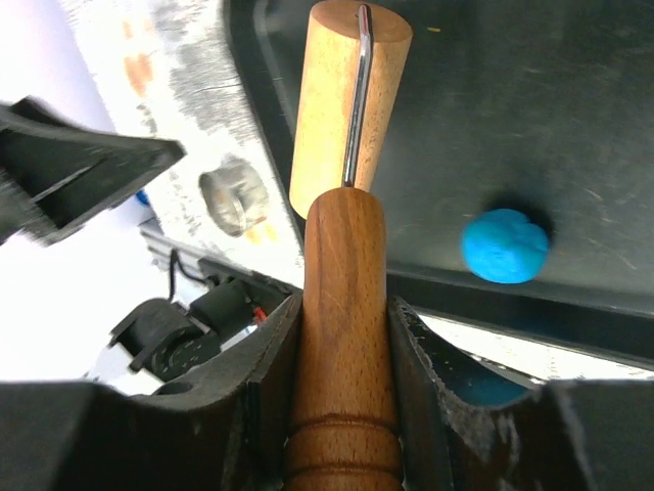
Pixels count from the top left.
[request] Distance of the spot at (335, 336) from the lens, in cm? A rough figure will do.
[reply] 12 centimetres
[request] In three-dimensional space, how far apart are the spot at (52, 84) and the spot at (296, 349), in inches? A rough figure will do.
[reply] 27 inches
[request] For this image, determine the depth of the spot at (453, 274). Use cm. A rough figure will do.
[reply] 30 centimetres
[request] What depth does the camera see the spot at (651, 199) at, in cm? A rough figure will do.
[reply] 19 centimetres
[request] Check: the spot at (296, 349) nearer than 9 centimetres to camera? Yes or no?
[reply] no
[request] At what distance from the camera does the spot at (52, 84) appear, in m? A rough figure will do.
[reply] 0.64 metres
